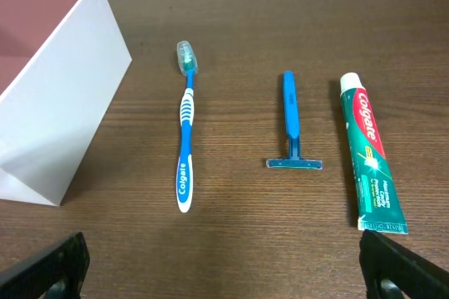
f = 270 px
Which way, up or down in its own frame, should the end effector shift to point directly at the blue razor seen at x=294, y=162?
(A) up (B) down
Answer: B
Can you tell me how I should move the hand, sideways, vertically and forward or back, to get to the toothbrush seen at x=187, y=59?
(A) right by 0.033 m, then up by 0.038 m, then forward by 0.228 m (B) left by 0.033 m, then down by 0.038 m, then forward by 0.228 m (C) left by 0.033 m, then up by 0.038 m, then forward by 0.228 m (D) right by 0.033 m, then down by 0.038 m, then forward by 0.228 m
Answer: C
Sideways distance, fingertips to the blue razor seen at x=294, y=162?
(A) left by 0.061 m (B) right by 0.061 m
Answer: B
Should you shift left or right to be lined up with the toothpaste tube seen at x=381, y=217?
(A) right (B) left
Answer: A
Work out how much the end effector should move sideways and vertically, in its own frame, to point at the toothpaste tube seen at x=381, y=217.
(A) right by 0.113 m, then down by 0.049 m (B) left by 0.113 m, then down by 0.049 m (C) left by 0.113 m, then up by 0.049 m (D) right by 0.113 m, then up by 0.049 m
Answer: A
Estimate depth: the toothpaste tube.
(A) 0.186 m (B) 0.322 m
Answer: A
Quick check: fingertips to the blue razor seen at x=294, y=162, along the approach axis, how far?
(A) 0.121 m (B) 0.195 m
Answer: A
